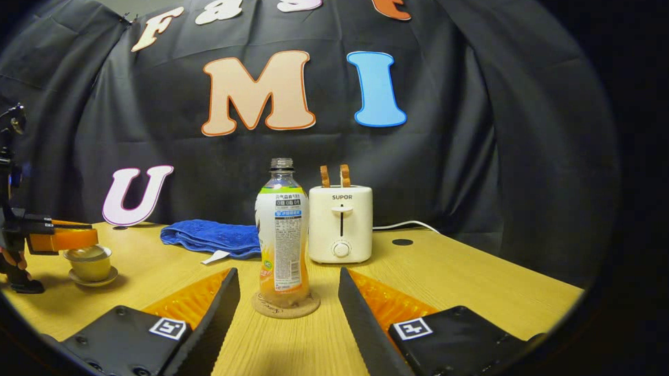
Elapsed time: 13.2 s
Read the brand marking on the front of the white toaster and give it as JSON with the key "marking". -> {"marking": "SUPOR"}
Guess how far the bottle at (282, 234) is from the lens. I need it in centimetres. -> 24.3
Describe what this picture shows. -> A gripper's two jaws face a wooden table holding a labelled bottle, a white toaster, a blue cloth and a small cup on a saucer, with colourful letters on a black curtain behind.
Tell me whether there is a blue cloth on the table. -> Yes, a blue cloth is lying on the table.
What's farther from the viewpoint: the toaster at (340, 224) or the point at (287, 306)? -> toaster
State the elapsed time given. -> 13.2 s
